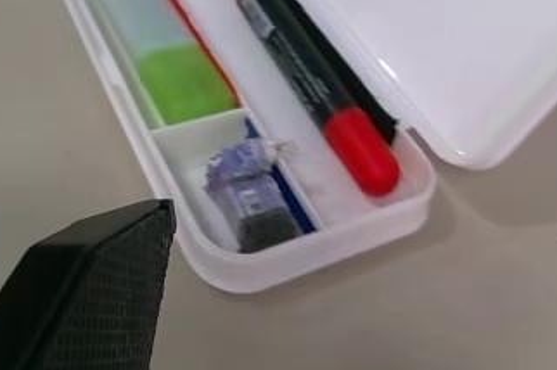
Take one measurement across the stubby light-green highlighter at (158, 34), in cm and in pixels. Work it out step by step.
Actual size ≈ 2.7 cm
Edge pixels: (127, 53), (183, 21)
Size in the image = √((183 − 127)² + (53 − 21)²) = 64 px
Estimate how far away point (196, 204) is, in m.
0.23
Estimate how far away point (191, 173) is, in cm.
24.2
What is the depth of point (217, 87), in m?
0.26
